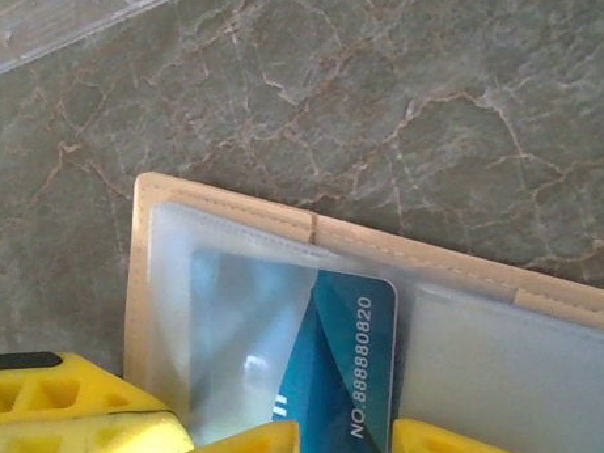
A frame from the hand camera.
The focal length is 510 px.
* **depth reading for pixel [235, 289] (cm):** 12.3
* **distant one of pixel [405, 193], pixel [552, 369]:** pixel [405, 193]
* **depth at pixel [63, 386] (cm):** 12.7
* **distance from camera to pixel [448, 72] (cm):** 9.9
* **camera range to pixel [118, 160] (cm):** 16.6
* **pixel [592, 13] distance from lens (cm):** 8.3
